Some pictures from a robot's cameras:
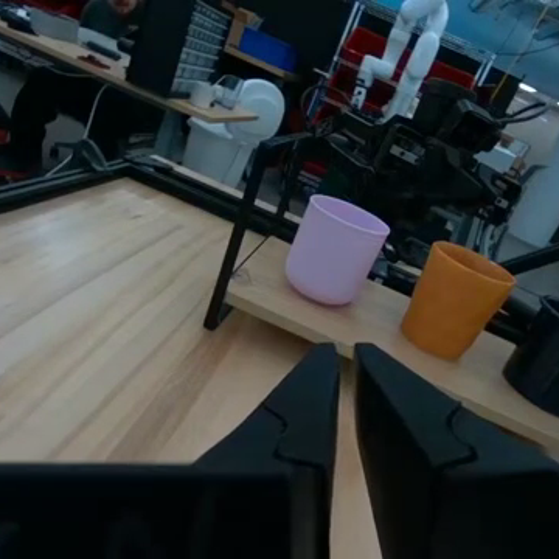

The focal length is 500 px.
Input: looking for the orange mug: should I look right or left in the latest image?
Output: right
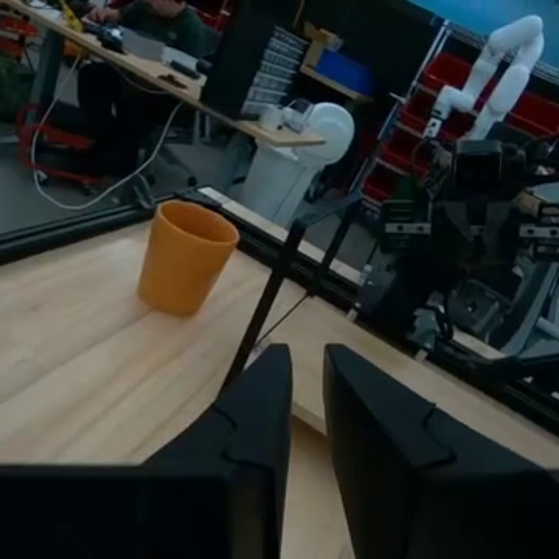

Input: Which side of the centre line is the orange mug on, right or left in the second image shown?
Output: left
